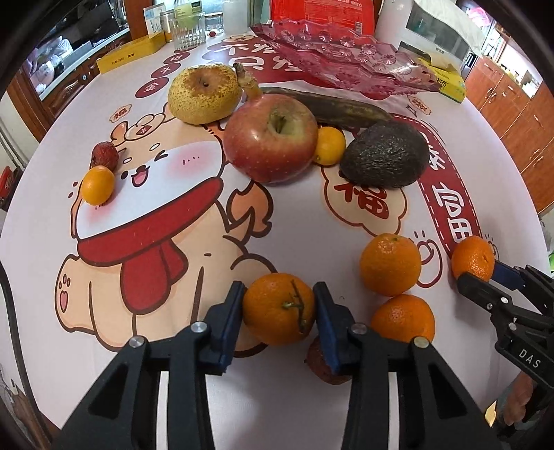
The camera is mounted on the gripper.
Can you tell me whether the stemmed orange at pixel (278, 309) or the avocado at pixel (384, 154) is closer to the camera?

stemmed orange

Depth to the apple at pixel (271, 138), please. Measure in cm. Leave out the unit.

11.5

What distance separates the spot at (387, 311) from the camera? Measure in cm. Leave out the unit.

10.1

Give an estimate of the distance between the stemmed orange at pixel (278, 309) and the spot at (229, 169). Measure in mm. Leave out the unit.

118

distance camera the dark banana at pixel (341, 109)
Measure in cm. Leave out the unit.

16.3

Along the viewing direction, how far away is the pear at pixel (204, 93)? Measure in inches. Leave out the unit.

5.7

